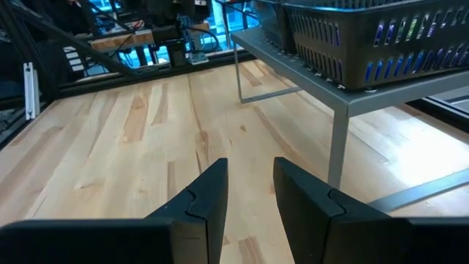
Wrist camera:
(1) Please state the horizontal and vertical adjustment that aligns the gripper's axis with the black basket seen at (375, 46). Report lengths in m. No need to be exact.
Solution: right 0.07 / up 0.05
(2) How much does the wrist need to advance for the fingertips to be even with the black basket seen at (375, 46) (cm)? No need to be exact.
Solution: 5
